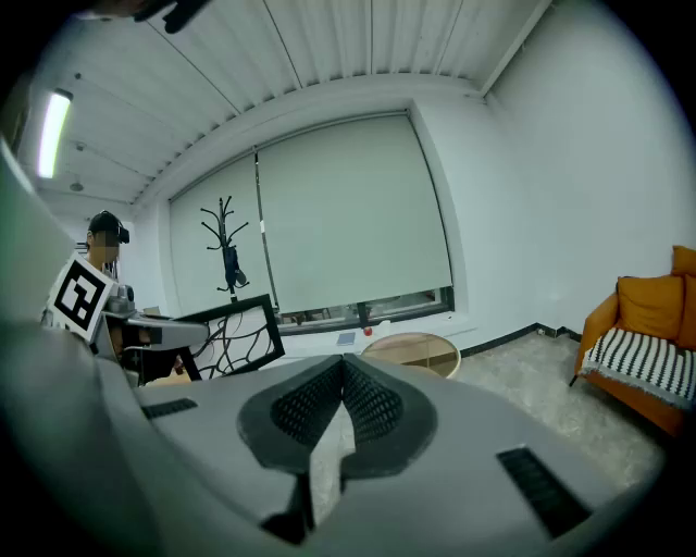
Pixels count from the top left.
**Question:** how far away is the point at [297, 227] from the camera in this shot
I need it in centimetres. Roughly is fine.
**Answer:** 150

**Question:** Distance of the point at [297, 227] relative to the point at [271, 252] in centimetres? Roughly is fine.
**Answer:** 37

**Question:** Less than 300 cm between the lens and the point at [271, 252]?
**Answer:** yes

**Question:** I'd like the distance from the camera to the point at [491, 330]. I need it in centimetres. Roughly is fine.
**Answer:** 119

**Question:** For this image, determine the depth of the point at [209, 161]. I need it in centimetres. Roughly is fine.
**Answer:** 142

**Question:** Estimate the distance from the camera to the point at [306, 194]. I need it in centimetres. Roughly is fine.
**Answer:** 146

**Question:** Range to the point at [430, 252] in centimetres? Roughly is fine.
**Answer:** 138

